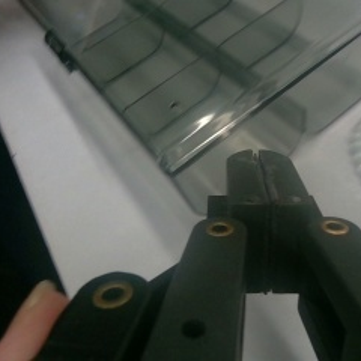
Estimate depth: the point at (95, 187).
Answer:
17.5 centimetres
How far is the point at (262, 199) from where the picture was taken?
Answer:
8.0 centimetres
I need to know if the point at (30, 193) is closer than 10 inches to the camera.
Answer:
yes
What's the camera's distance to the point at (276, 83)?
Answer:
11.7 centimetres
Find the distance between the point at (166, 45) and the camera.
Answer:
21.6 centimetres
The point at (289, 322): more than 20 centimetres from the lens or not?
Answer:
no
